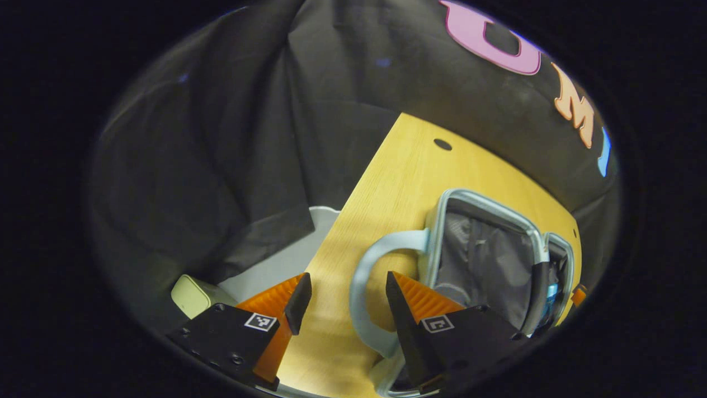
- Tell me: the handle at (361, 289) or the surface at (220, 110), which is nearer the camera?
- The nearer one is the handle at (361, 289).
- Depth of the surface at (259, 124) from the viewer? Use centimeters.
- Maybe 41.3 centimeters.
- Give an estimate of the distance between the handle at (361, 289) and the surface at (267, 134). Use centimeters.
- About 51.0 centimeters.
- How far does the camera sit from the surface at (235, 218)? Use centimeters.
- Depth: 50.1 centimeters.
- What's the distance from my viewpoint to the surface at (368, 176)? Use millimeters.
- Maybe 283 millimeters.
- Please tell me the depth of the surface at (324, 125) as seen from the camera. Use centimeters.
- Close to 55.4 centimeters.
